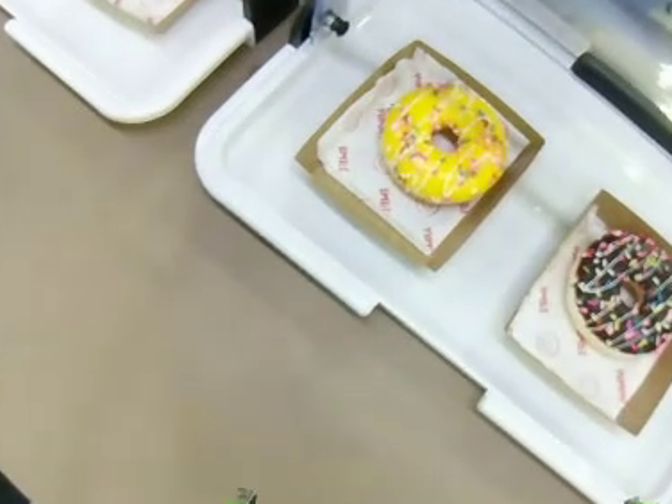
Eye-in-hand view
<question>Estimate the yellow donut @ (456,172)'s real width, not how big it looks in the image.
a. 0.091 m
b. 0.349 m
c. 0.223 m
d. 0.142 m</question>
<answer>a.</answer>
